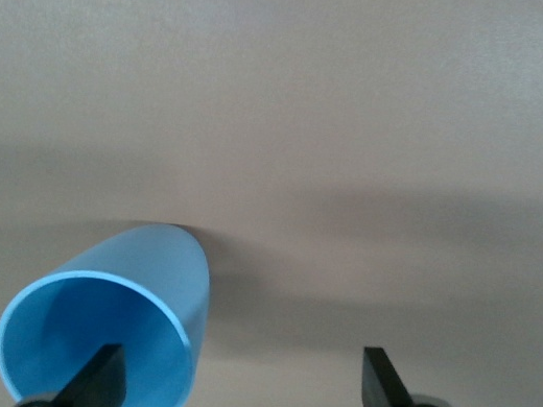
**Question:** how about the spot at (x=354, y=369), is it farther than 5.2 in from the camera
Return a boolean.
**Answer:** true

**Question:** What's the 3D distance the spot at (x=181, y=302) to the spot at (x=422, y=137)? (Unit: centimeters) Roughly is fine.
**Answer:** 16 cm

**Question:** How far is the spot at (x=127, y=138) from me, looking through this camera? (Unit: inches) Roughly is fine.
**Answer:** 9 in

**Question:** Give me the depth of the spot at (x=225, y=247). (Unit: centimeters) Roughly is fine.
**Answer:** 25 cm

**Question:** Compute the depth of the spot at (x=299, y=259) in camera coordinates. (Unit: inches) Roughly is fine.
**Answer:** 10 in

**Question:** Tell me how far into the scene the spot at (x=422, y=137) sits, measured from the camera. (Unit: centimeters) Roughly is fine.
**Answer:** 23 cm

